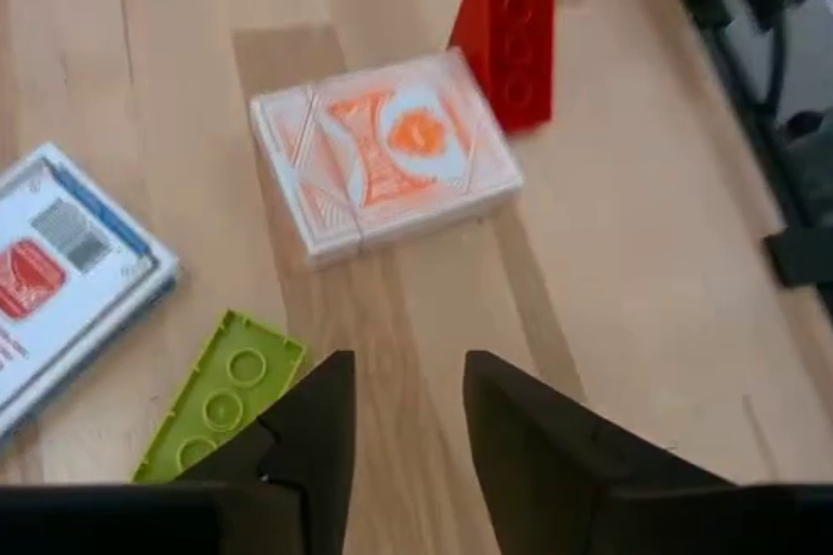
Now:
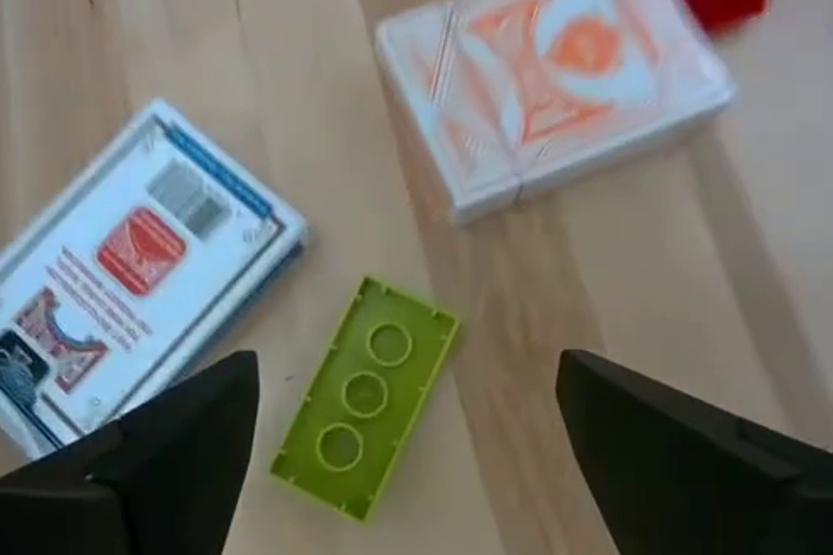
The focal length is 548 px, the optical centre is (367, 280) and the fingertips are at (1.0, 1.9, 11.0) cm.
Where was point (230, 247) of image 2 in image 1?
[107, 279]
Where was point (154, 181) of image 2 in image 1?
[38, 216]
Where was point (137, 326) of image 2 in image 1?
[12, 347]
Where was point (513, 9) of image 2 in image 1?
[362, 99]
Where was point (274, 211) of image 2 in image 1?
[150, 249]
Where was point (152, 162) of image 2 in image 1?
[38, 199]
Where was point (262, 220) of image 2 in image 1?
[139, 256]
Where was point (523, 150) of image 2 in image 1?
[365, 212]
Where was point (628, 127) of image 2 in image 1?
[446, 199]
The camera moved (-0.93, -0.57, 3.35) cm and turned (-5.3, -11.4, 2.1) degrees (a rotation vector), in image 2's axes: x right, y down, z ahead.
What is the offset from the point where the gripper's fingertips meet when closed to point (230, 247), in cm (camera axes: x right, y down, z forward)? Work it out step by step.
Same point in image 1: (107, 279)
Lens distortion: small
Corrected for the turn = (107, 279) rotated by (5.3, 11.4, -2.1) degrees = (229, 237)
Parallax in y = 237 - 247 = -10 px
Pixels from centre = 237 - 280 = -43 px
Depth = (focal length · move down - pixels from centre · move ahead) / parallax = (548 · (-0.57) - (-43) · 3.35) / (-10) = (-312.36 - (-144.05)) / (-10) = -168.31 / (-10) = 16.8 cm
Right of the camera = (x - centre x) · depth / focal length = (230 - 367) · 16.8 / 548 = -4.2 cm
Down from the camera = (y - centre y) · depth / focal length = (247 - 280) · 16.8 / 548 = -1.0 cm
Offset = (right, down, depth) - fingertips = (-4.2, -1.0, 16.8) - (1.0, 1.9, 11.0) = (-5.2, -2.9, 5.8) cm
Between the fingers? no
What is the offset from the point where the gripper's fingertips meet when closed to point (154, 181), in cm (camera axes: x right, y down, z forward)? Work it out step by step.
Same point in image 1: (38, 216)
Lens distortion: small, but there's too little parallax to triangulate reliably
Depth by eye ≈ 16.7 cm
Right of the camera = (x - centre x) · depth / focal length = (154 - 367) · 16.7 / 548 = -6.5 cm
Down from the camera = (y - centre y) · depth / focal length = (181 - 280) · 16.7 / 548 = -3.0 cm
Offset = (right, down, depth) - fingertips = (-6.5, -3.0, 16.7) - (1.0, 1.9, 11.0) = (-7.5, -4.9, 5.7) cm
Between the fingers? no
